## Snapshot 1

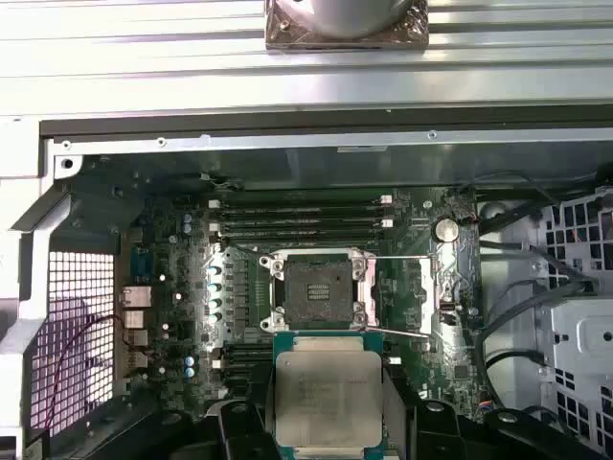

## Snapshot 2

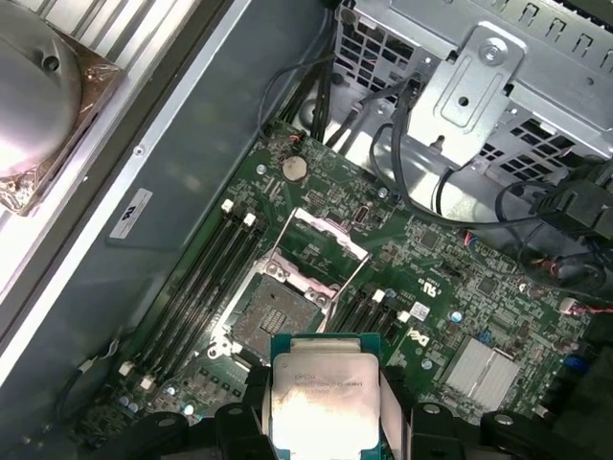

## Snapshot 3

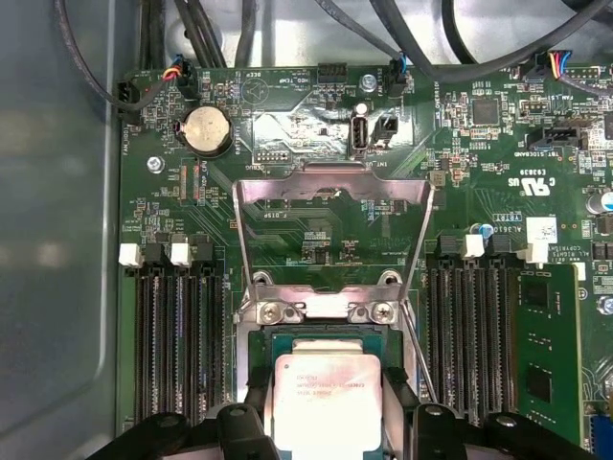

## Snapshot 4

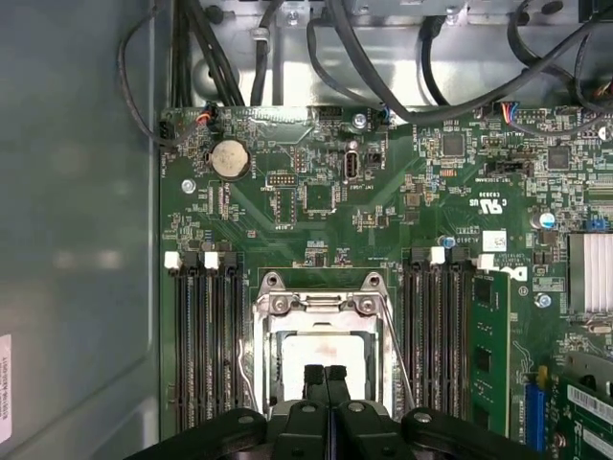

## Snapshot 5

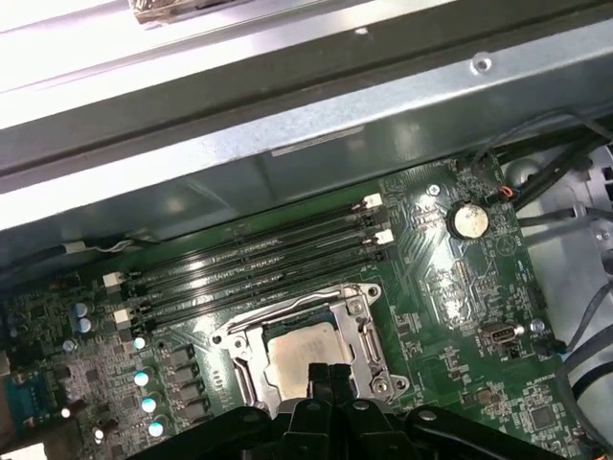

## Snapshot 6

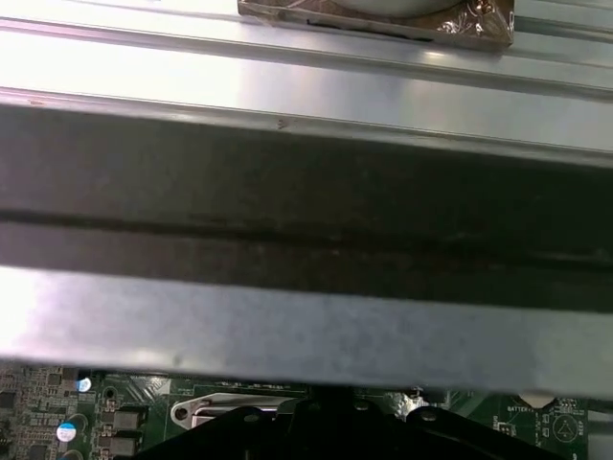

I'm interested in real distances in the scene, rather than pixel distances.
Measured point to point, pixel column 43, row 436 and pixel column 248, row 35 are 223 mm apart.
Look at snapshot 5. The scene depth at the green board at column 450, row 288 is 223 mm.
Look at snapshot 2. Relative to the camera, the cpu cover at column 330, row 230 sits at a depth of 306 mm.
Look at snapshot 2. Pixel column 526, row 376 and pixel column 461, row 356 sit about 59 mm from each other.
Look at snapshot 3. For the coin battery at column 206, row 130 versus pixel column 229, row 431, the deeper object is the coin battery at column 206, row 130.
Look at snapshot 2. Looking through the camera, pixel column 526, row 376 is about 298 mm away.
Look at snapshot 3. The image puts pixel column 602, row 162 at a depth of 165 mm.
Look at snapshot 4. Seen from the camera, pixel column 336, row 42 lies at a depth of 224 mm.
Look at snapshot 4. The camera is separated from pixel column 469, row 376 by 200 mm.
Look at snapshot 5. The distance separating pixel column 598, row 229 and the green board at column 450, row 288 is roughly 107 mm.
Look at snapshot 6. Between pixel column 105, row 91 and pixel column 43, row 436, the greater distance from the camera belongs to pixel column 105, row 91.
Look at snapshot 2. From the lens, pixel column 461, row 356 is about 290 mm away.
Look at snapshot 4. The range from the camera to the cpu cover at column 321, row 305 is 203 mm.
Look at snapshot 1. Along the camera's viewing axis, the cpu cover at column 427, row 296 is 332 mm out.
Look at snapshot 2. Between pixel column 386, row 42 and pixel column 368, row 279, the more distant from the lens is pixel column 368, row 279.
